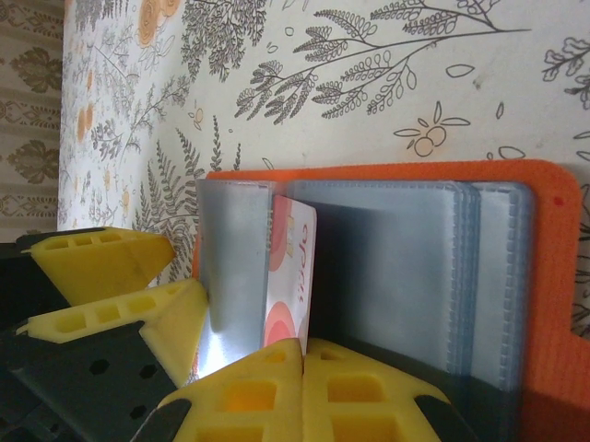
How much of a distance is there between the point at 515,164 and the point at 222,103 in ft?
0.426

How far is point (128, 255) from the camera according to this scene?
187 millimetres

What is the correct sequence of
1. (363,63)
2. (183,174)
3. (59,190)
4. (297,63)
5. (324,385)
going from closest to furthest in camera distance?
(324,385)
(363,63)
(297,63)
(183,174)
(59,190)

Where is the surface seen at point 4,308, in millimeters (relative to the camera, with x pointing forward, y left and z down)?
(160, 132, 39)

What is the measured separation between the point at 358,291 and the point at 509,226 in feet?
0.130

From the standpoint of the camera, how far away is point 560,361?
0.209ft

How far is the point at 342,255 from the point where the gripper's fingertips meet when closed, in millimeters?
29

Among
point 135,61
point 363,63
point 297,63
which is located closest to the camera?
point 363,63

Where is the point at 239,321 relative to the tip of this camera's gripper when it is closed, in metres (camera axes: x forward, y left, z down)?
(0.047, 0.024, 0.004)

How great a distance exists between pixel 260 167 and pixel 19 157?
0.579 meters

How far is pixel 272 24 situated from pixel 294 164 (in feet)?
0.189

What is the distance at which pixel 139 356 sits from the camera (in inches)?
4.88

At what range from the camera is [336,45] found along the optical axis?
0.371 feet

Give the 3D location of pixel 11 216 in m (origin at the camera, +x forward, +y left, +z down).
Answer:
(0.543, 0.437, -0.006)

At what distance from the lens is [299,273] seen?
9.4 cm

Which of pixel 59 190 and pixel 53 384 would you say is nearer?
pixel 53 384

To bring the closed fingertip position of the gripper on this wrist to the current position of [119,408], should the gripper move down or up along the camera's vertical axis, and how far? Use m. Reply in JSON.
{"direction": "down", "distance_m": 0.031}

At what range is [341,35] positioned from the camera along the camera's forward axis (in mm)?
111

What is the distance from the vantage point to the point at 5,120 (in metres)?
0.530

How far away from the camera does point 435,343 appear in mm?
76

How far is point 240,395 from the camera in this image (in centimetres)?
7.2

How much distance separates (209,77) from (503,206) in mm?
152

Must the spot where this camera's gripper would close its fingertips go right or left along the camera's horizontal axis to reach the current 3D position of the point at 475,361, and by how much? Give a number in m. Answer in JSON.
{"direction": "right", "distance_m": 0.034}

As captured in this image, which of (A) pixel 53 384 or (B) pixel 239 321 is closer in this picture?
(A) pixel 53 384

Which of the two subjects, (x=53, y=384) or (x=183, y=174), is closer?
(x=53, y=384)

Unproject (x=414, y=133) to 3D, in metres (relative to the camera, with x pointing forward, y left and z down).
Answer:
(0.092, -0.030, -0.023)

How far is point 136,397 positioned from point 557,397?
0.417 ft
